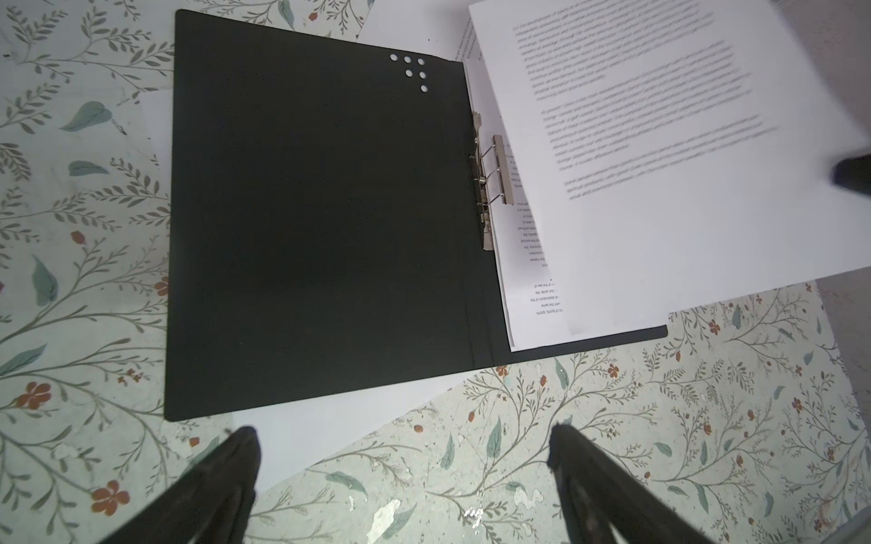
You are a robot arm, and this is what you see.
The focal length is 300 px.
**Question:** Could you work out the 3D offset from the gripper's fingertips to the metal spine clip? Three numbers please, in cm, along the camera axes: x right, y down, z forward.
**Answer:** (9.9, -12.5, 21.6)

